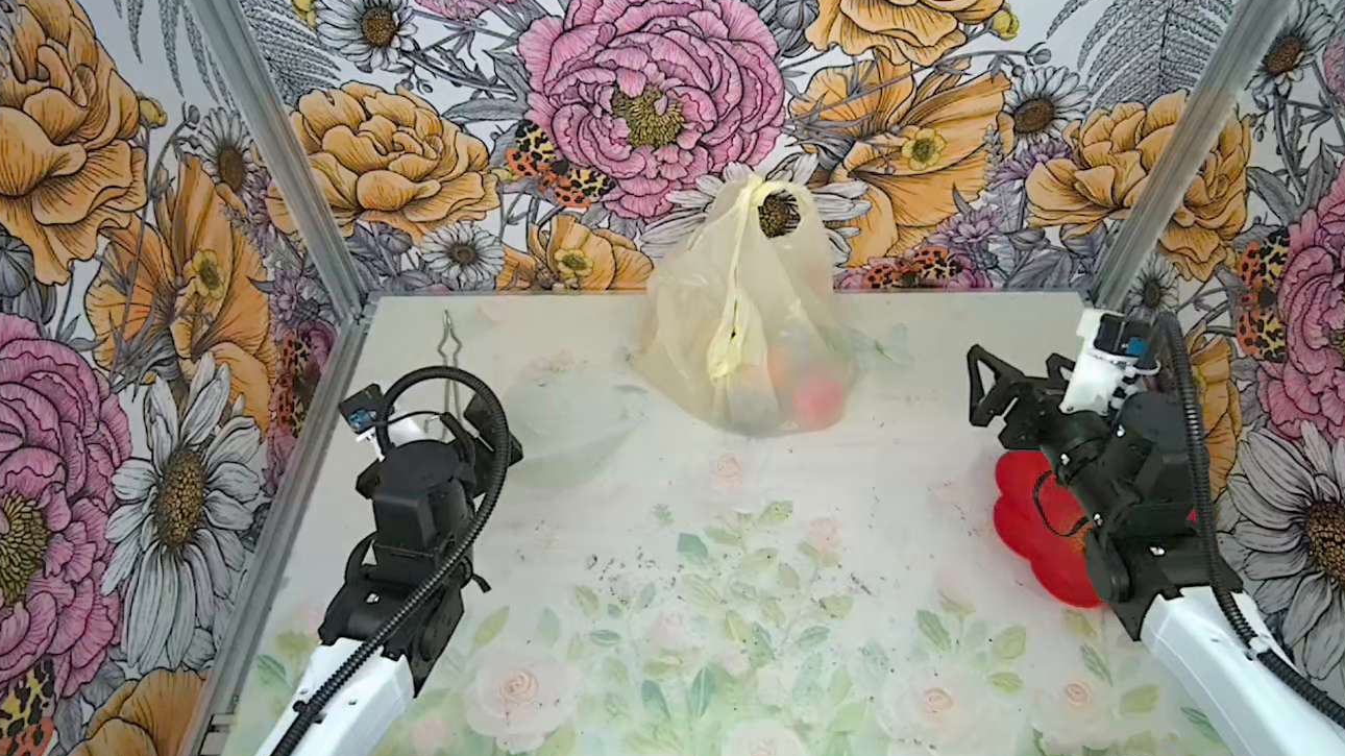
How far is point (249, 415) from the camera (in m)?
1.00
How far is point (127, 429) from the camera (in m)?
0.79
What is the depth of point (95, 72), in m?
0.74
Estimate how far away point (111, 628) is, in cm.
76.3
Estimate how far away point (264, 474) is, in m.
1.03
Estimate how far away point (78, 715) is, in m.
0.72
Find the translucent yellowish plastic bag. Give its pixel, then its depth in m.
(746, 326), 0.931 m
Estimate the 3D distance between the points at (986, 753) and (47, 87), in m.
1.09
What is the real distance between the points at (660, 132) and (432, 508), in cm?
65.0
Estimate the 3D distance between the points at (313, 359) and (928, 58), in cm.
95.4
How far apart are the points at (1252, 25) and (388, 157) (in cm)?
109.2
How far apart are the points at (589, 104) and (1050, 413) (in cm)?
67.9
